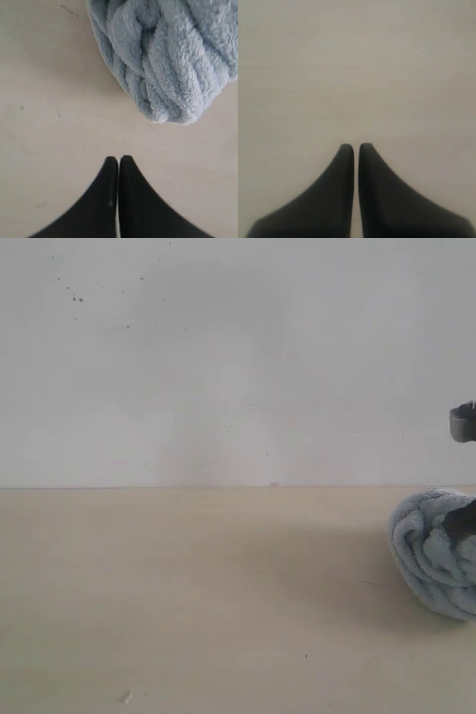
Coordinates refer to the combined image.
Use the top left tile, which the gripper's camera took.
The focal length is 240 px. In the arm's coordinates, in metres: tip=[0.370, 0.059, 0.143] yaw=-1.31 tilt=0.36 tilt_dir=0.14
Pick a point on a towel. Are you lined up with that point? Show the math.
Towel: at (182, 54)
Spot straight below the gripper: (112, 137)
Error right in the image ~ 0.037 m
Error up in the image ~ 0.065 m
Image right, in the arm's axes = (cos(yaw), sin(yaw)) = (cos(-1.31), sin(-1.31)) = (0.258, -0.966)
Image up, in the arm's axes = (-sin(yaw), cos(yaw)) = (0.966, 0.258)
Move = error right * image right + error up * image up = 0.037 * (0.258, -0.966) + 0.065 * (0.966, 0.258) = (0.072, -0.019) m
Goal = tip + move = (0.370, 0.059) + (0.072, -0.019) = (0.442, 0.040) m
Length of the move = sqrt(0.072**2 + (-0.019)**2) = 0.074 m
Lined up (within 0.02 m)? 0.074 >= 0.02, so no
